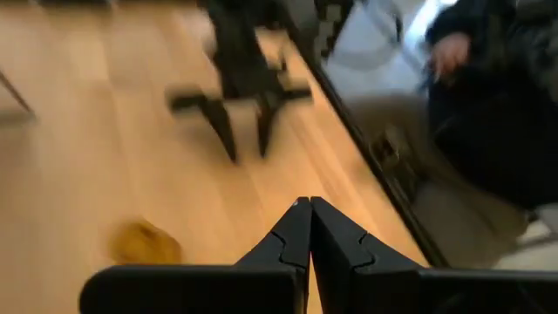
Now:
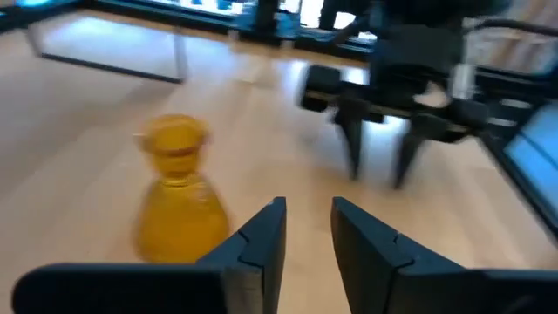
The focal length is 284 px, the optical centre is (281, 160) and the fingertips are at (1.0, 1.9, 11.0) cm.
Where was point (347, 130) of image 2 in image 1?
[219, 131]
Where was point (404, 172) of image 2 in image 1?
[266, 142]
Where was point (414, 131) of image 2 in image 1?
[262, 109]
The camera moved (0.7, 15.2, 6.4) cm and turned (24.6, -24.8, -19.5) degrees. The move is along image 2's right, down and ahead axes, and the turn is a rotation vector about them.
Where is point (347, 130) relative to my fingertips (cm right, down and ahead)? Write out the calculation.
Match in image 1: (219, 131)
Lens distortion: small
Without the rotation = (219, 131) rotated by (-24.6, 24.8, 19.5) degrees = (335, 258)
Shift in y = 258 − 130 = 128 px
Pixels from centre = 258 − 160 = 98 px
Depth = (focal length × move down − pixels from centre × move ahead) ÷ shift = (284 × 15.2 − 98 × 6.4) ÷ 128 = (4316.8 − 627.2) ÷ 128 = 3689.6 ÷ 128 = 28.8 cm
Right of the camera = (x − centre x) × depth ÷ focal length = (347 − 281) × 28.8 ÷ 284 = 6.7 cm
Down from the camera = (y − centre y) × depth ÷ focal length = (130 − 160) × 28.8 ÷ 284 = -3.0 cm
Offset = (right, down, depth) − fingertips = (6.7, -3.0, 28.8) − (1.0, 1.9, 11.0) = (5.7, -4.9, 17.8) cm
Between the fingers? no
